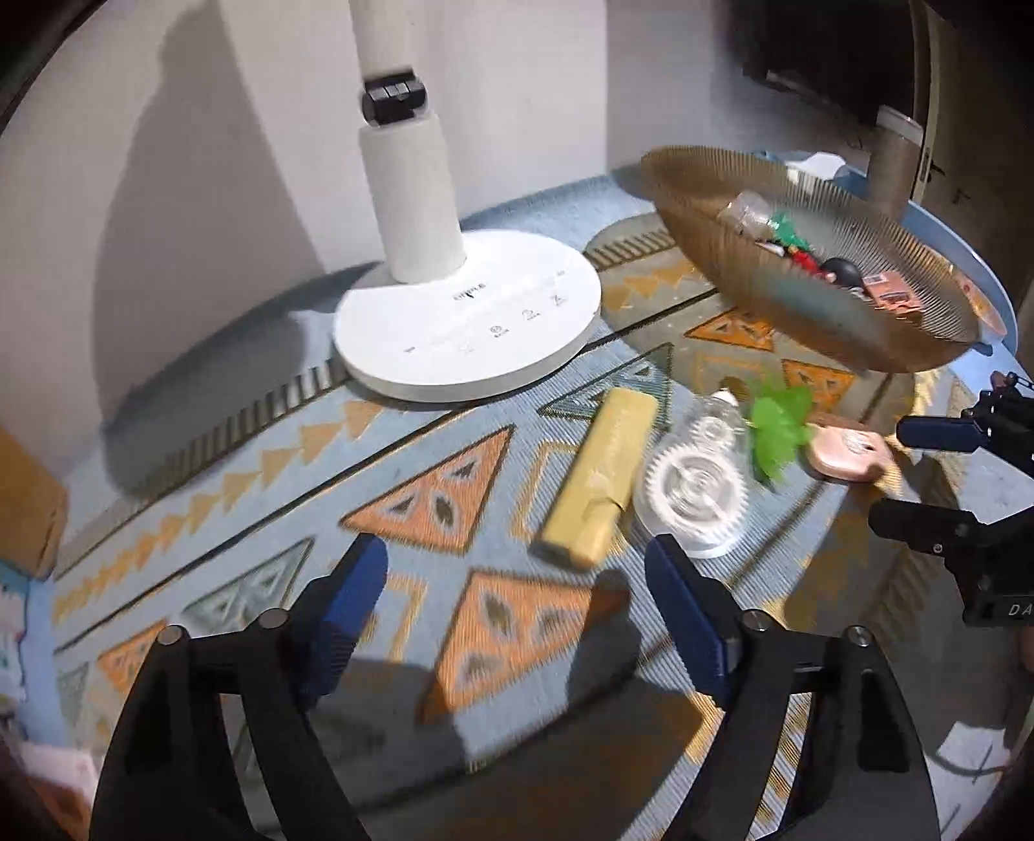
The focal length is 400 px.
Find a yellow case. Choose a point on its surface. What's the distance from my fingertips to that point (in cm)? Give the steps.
Where the fingertips would meet: at (511, 535), depth: about 13.1 cm
Yellow case: at (590, 503), depth: about 13.8 cm
Forward = object depth - fingertip depth = 13.8 - 13.1 = 0.7 cm
Right of the fingertips: about 2.8 cm
Down from the fingertips: about -0.9 cm
Total distance = sqrt(forward^2 + right^2 + down^2) = sqrt(0.7^2 + 2.8^2 + (-0.9)^2) = 3.0 cm
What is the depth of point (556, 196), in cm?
30.8
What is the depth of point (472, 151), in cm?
24.9
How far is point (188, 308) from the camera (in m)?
0.209
